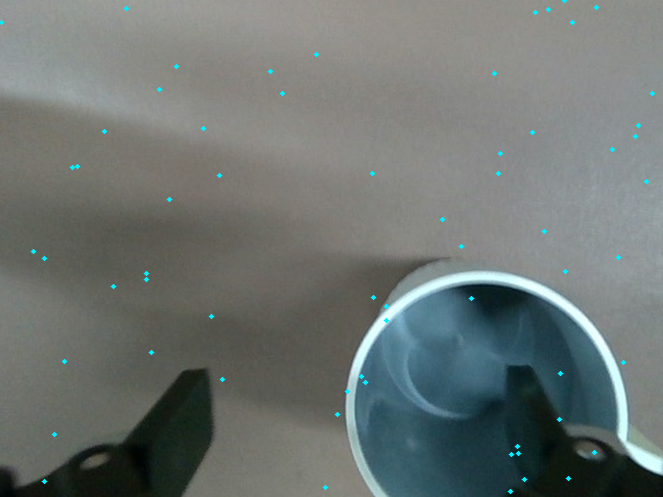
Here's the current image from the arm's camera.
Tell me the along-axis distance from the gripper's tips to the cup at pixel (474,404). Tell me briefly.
Something like 0.067m.
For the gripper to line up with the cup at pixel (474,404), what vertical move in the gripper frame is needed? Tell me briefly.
It's 0.046m down.
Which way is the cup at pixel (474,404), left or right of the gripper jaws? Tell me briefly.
Right!
